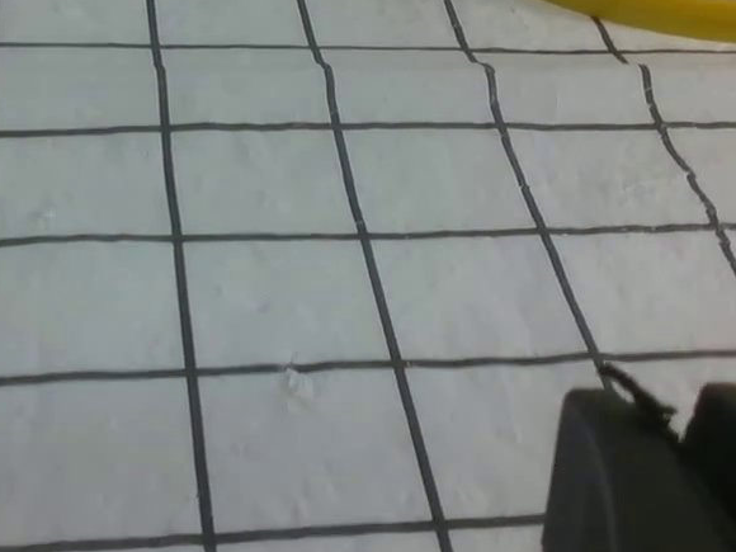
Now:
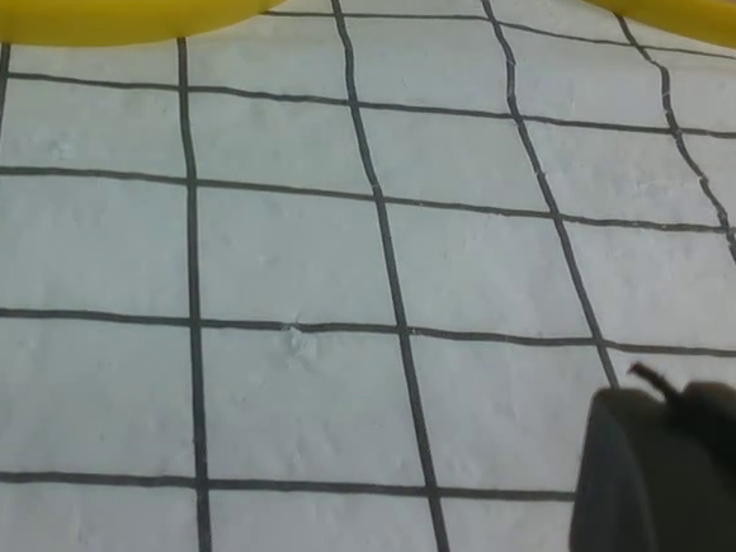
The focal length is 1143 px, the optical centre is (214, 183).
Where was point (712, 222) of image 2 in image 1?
[701, 220]
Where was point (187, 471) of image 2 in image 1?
[193, 527]
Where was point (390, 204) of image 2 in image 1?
[375, 241]
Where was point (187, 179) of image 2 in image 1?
[172, 236]
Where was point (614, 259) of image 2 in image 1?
[605, 268]
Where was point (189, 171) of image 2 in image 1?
[174, 227]
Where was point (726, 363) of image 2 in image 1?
[726, 363]
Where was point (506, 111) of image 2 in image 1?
[490, 119]
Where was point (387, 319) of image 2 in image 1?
[381, 354]
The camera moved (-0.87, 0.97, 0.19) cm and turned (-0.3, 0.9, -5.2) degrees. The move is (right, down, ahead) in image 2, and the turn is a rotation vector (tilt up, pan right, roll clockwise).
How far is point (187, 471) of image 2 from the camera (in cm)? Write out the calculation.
In image 1: (193, 527)
Lens distortion: small
Without the rotation = (193, 527) rotated by (0.3, -0.9, 5.2) degrees = (144, 517)
Parallax in y = 517 - 471 = 46 px
Pixels from centre = 517 - 183 = 334 px
Depth = (focal length * move down - pixels from centre * move ahead) / parallax = (1143 * 0.97 - 334 * 0.19) / 46 = (1108.71 - 63.46) / 46 = 1045.25 / 46 = 22.7 cm
